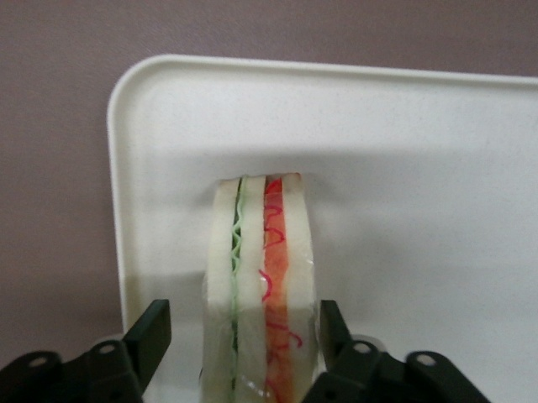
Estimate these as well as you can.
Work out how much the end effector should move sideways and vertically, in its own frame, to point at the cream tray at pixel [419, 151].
Right by 96mm / up by 79mm.
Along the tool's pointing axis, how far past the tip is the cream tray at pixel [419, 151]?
About 33mm.
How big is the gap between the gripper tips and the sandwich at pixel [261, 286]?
About 25mm.
